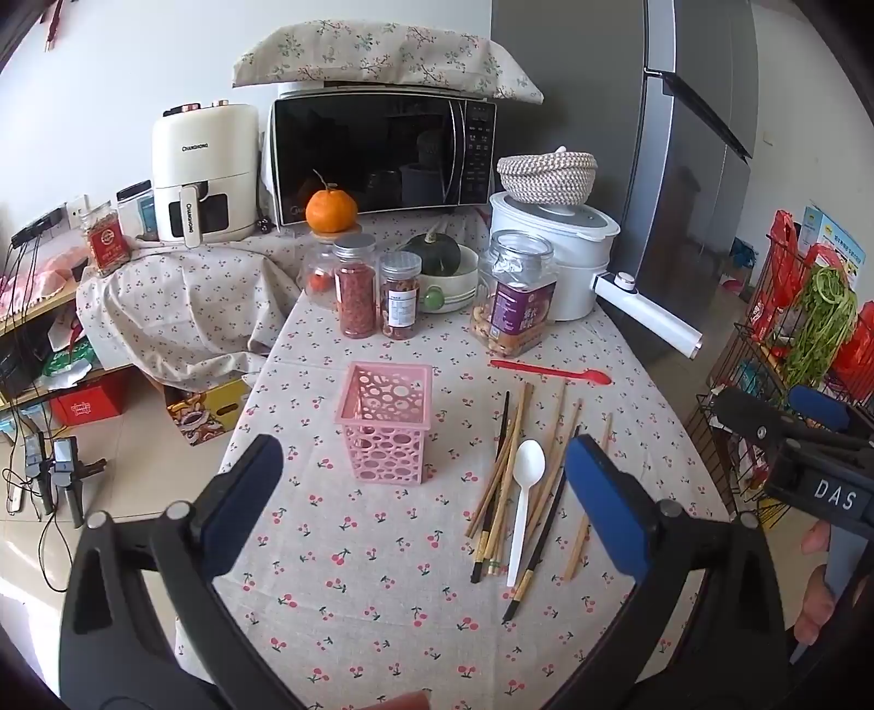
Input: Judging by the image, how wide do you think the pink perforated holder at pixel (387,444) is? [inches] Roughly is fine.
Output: 3 inches
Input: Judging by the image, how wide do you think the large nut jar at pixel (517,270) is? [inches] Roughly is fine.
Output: 4 inches
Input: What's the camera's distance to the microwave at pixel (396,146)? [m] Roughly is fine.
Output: 0.56 meters
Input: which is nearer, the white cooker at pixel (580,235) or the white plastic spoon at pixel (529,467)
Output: the white plastic spoon
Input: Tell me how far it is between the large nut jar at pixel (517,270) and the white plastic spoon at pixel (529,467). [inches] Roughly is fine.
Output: 9 inches
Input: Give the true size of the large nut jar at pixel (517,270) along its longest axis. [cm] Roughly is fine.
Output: 18 centimeters
